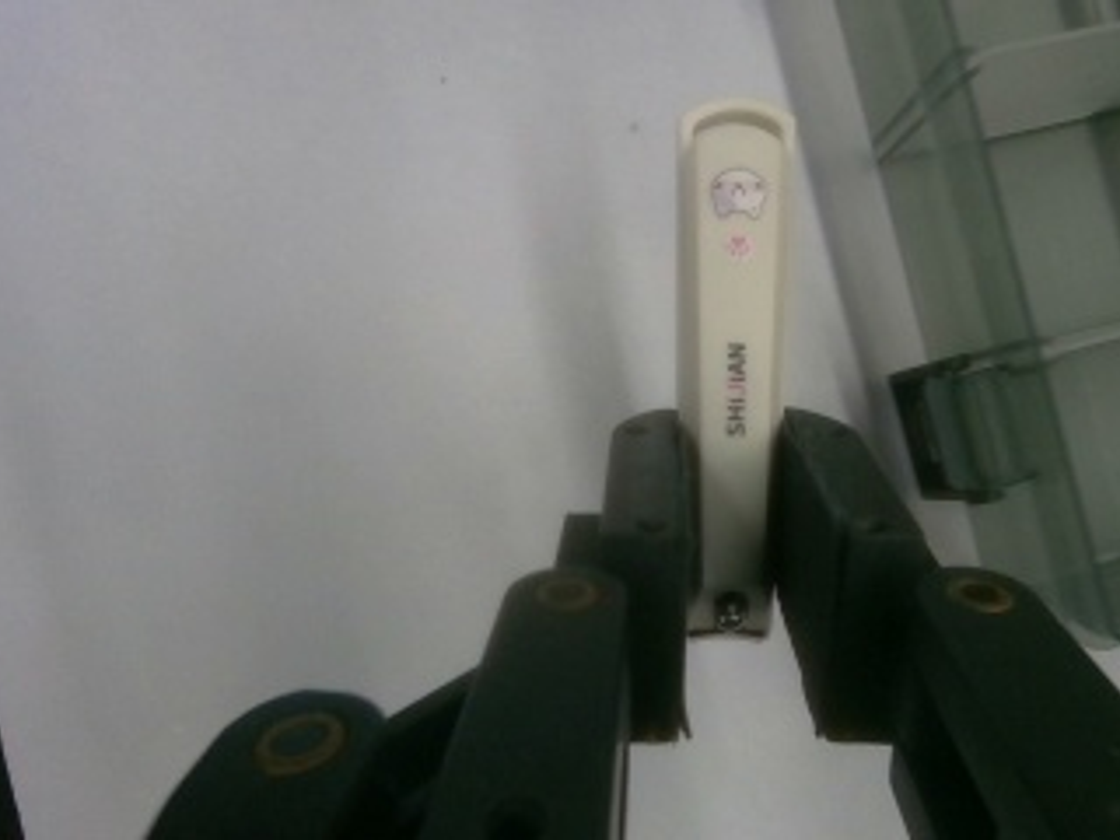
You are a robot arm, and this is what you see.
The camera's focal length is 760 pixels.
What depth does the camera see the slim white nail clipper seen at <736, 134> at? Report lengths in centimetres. 8.0 cm
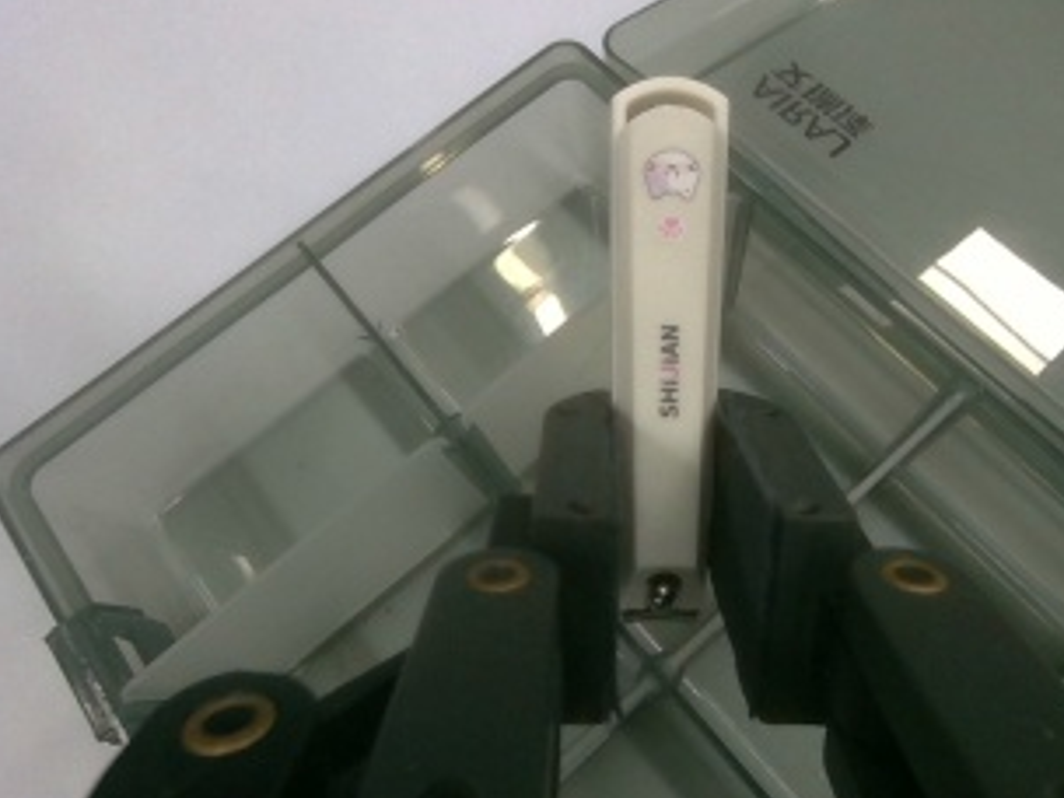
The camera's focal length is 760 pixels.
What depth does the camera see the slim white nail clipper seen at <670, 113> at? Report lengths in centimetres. 7.9 cm
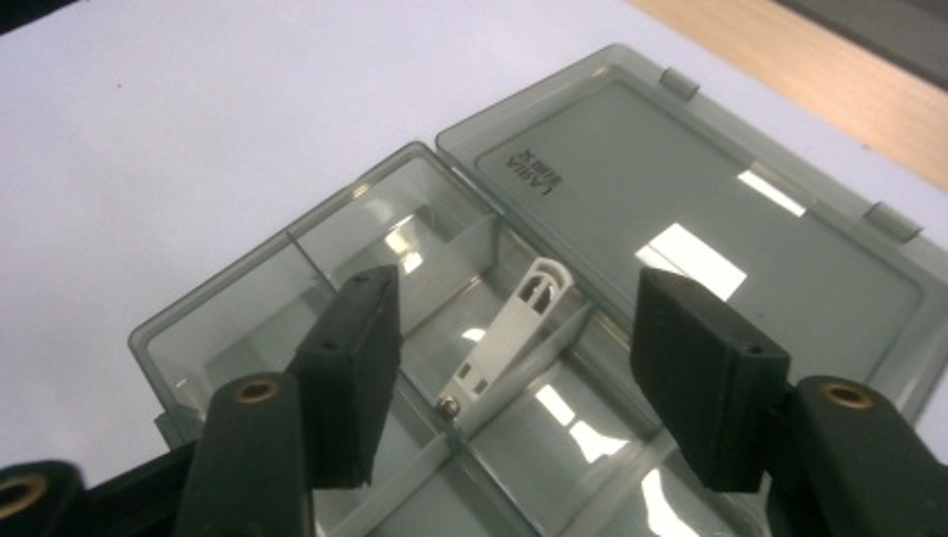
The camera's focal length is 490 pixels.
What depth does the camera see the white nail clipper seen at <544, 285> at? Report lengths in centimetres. 16.6 cm
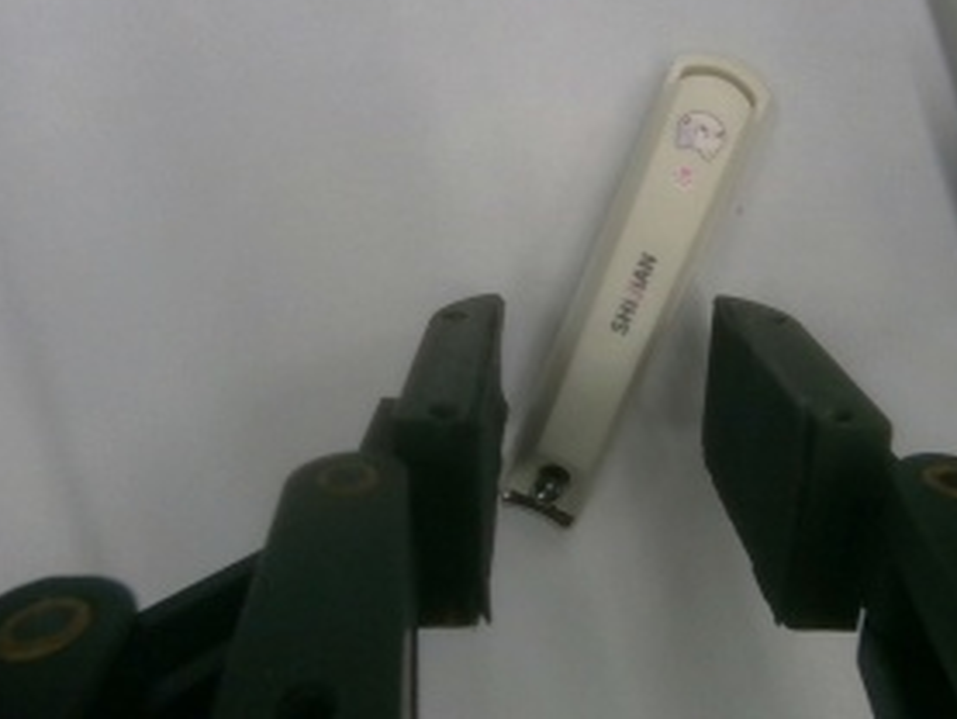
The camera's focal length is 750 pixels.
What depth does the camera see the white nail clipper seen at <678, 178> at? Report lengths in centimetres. 10.6 cm
